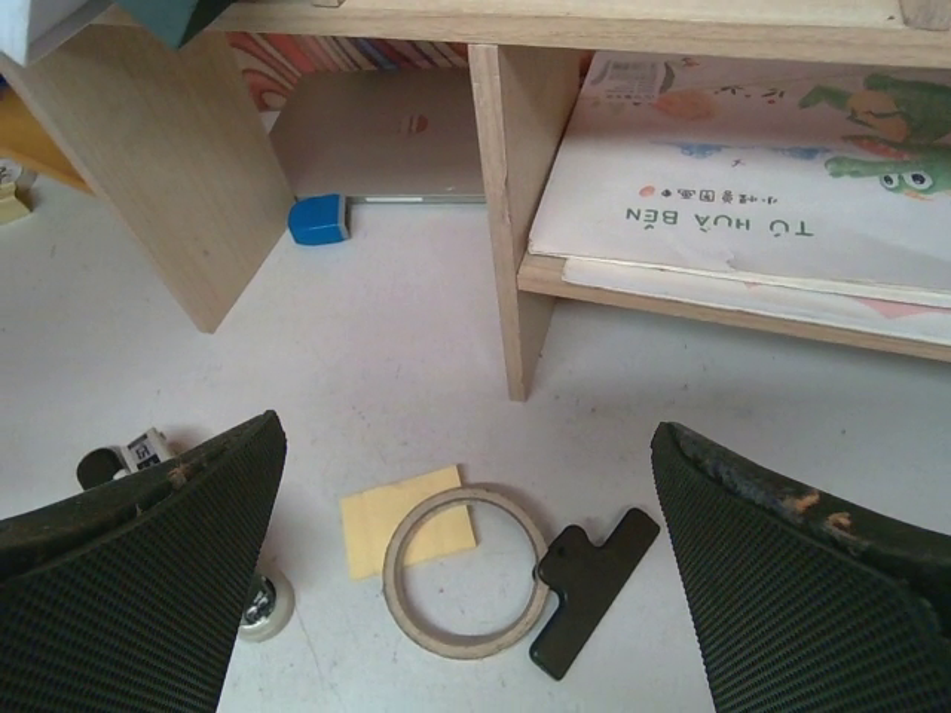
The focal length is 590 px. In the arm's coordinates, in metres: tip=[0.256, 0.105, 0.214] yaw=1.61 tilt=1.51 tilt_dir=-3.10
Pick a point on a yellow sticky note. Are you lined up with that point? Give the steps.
Yellow sticky note: at (375, 511)
Where the gripper would land if it went straight down: (514, 619)
Offset right in the picture ~ -0.084 m
Offset up in the picture ~ 0.064 m
Picture right, in the arm's axes = (cos(yaw), sin(yaw)) = (cos(1.61), sin(1.61)) = (-0.039, 0.999)
Picture up, in the arm's axes = (-sin(yaw), cos(yaw)) = (-0.999, -0.039)
Move = offset right * picture right + offset up * picture up = -0.084 * (-0.039, 0.999) + 0.064 * (-0.999, -0.039) = (-0.061, -0.086) m
New position = tip + move = (0.256, 0.105) + (-0.061, -0.086) = (0.195, 0.019) m
Distance to move = sqrt((-0.061)**2 + (-0.086)**2) = 0.105 m
Lined up (within 0.02 m)? 0.105 >= 0.02, so no
